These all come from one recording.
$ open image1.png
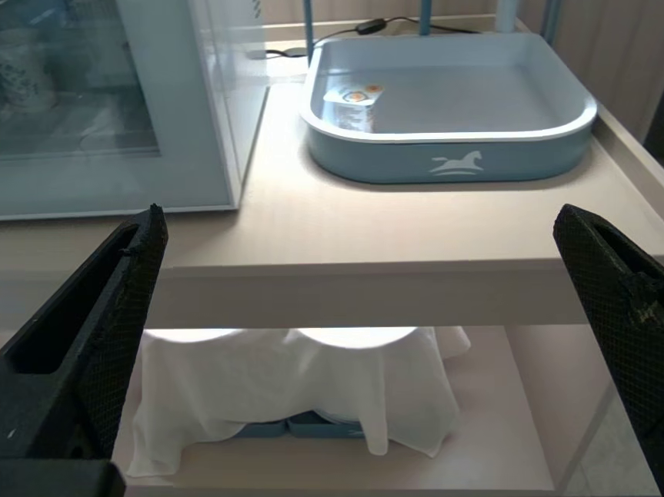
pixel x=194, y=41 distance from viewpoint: 41.2 centimeters
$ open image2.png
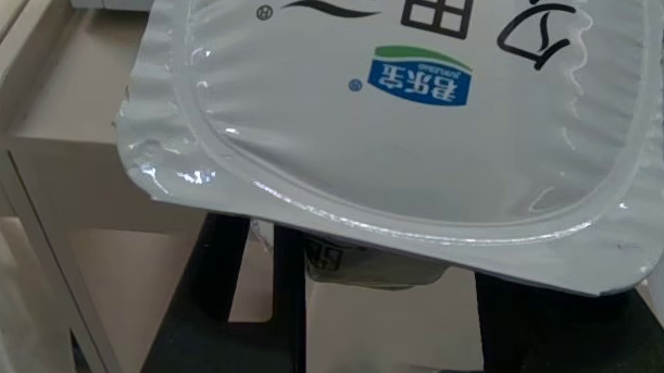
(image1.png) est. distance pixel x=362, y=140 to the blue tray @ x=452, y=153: 9.7 centimeters
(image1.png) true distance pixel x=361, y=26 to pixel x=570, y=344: 65.5 centimeters
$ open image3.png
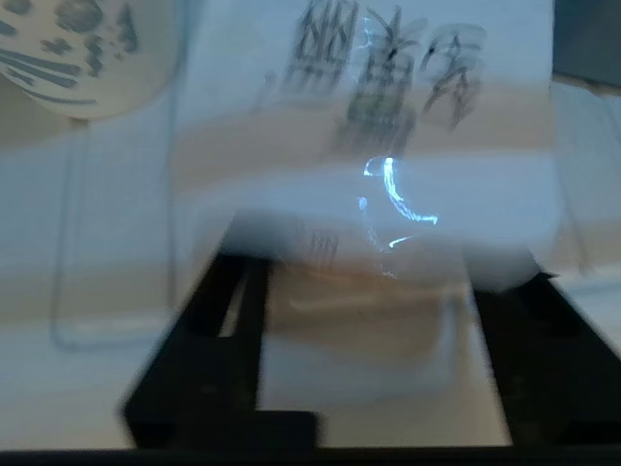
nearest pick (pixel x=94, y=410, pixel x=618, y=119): pixel x=94, y=410
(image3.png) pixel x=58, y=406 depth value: 12.9 centimeters
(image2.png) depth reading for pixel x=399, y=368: 78.8 centimeters
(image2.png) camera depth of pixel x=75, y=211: 47.8 centimeters
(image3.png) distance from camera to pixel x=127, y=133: 15.8 centimeters
